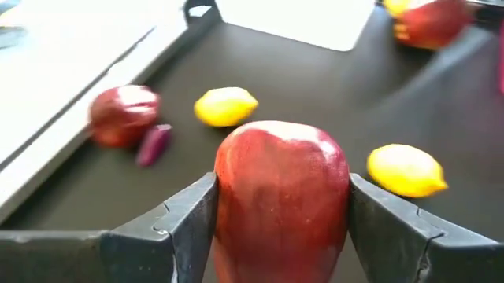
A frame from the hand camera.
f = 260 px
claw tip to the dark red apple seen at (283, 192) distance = 2.2 cm.
